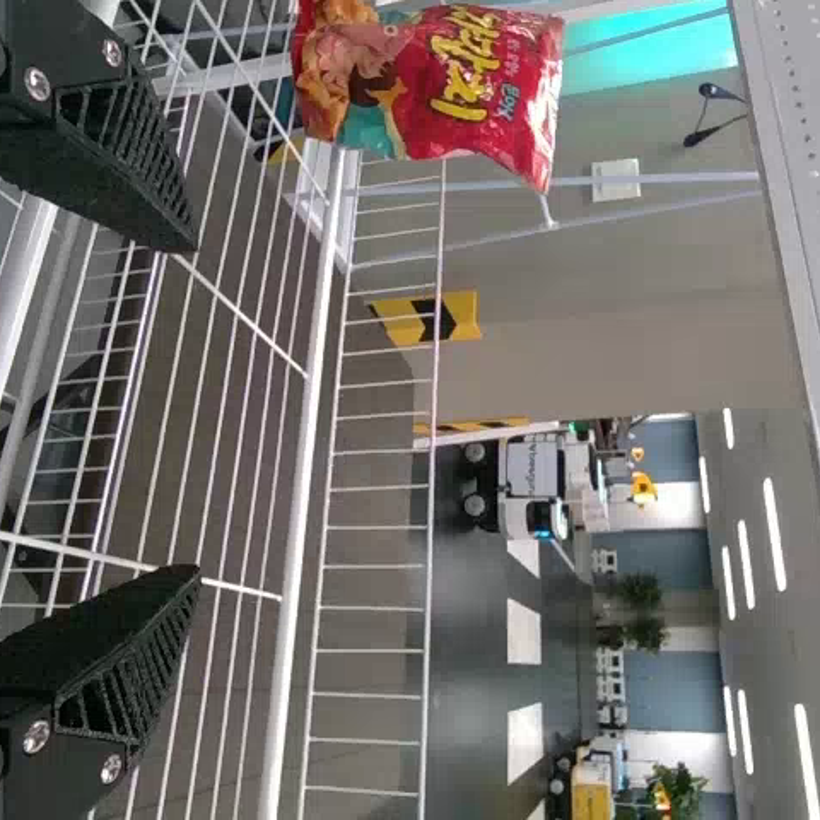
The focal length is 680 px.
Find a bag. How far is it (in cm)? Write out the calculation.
Location: (427, 82)
Endpoints: (292, 72), (558, 106)
Apparent size = √((558 − 292)² + (106 − 72)²) = 268 px
Real size ≈ 20.8 cm
Distance = focal length × real size / apparent size = 680 × 20.8 / 268 = 52.8 cm
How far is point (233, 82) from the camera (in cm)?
66.8
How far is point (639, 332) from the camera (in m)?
1.708
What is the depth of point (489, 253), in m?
1.746
